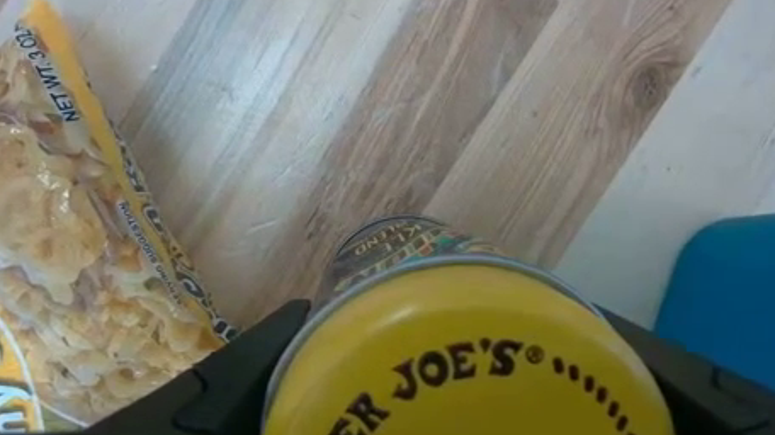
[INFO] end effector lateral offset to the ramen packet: 8.9 centimeters to the left
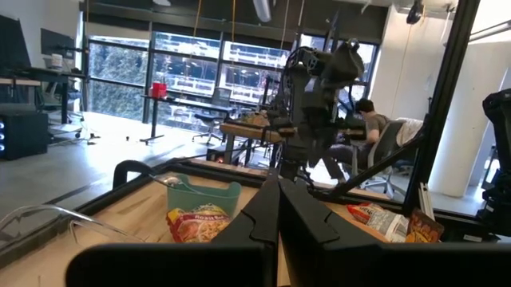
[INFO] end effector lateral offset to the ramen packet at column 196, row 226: 11.0 centimeters to the left
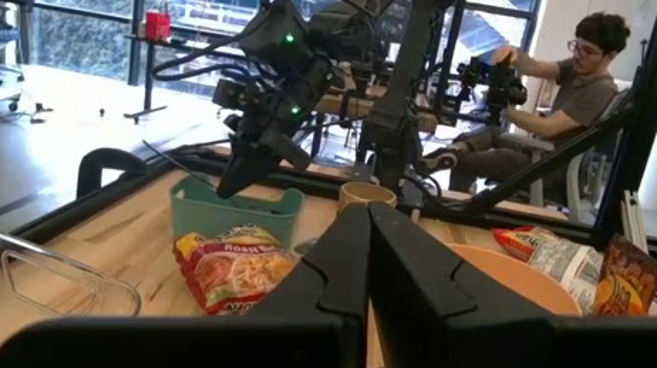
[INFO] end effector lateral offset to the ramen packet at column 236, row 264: 9.6 centimeters to the left
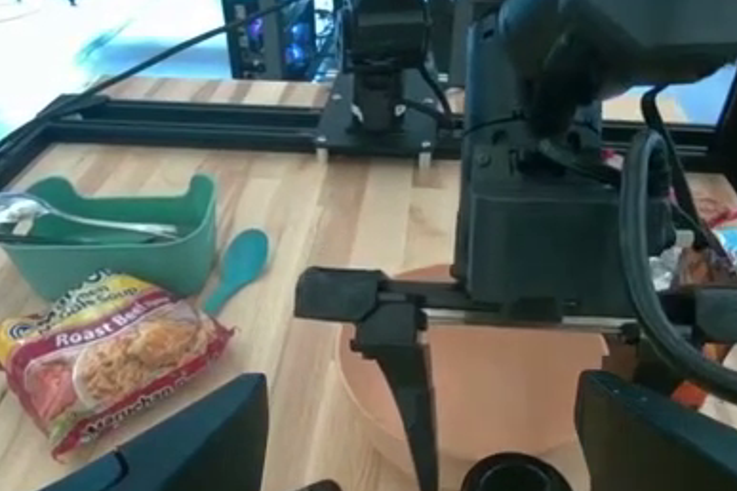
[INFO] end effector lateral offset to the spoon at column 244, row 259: 12.0 centimeters to the left
